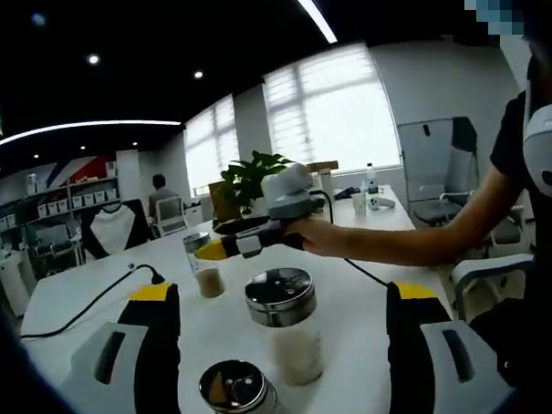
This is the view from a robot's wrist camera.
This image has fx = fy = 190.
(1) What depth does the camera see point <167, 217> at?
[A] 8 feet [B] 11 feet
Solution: [A] 8 feet
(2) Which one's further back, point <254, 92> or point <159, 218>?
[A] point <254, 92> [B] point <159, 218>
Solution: [A] point <254, 92>
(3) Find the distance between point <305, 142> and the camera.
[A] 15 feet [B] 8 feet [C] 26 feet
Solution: [B] 8 feet
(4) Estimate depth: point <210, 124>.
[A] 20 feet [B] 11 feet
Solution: [B] 11 feet
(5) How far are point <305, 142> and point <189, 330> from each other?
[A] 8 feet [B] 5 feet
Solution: [A] 8 feet
